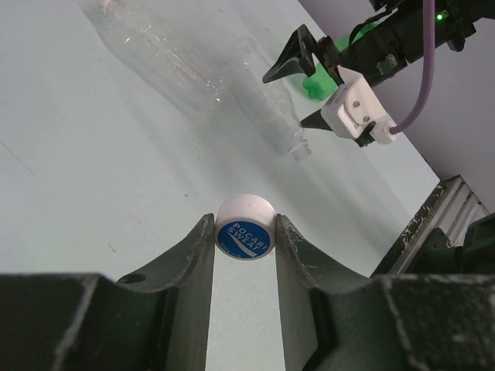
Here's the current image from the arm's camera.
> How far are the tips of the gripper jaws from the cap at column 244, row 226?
0.6 inches
